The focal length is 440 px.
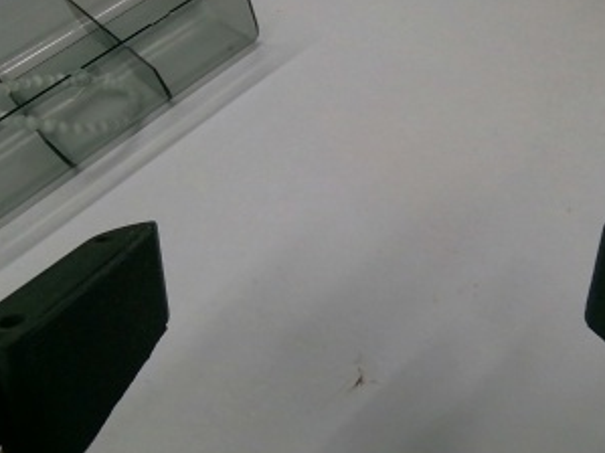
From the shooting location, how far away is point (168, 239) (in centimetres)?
19.5

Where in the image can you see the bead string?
[51, 102]

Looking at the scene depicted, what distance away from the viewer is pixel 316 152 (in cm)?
20.3

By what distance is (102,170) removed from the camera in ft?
0.744

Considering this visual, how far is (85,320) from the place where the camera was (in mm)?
73

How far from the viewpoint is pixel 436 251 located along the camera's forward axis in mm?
164

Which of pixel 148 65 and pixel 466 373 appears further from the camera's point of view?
pixel 148 65

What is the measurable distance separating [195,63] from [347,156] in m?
0.101

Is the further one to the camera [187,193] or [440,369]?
[187,193]

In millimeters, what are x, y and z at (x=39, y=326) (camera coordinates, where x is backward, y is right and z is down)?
(-64, -36, 14)

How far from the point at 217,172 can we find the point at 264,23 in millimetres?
112

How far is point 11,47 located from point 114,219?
0.506ft

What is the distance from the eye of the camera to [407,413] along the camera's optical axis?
0.450 feet

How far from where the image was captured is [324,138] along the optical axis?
207 mm

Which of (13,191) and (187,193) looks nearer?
(187,193)

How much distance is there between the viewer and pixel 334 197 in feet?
0.617

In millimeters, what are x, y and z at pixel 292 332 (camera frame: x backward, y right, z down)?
(-161, -3, 39)

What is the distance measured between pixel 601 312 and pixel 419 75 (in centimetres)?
16.0
